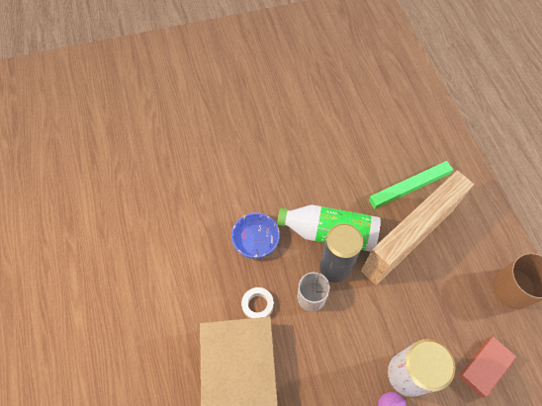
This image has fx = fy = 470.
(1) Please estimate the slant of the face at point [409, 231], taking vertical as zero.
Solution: 90 deg.
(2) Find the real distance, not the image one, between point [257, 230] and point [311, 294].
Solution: 5.7 inches.
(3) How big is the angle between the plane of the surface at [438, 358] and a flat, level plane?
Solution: 0 deg.
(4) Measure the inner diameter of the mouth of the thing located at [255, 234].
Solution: 2.9 inches.
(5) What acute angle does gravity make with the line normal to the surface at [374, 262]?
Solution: 90 deg.
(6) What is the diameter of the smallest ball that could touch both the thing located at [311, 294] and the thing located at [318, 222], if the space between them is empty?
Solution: 2.6 inches.
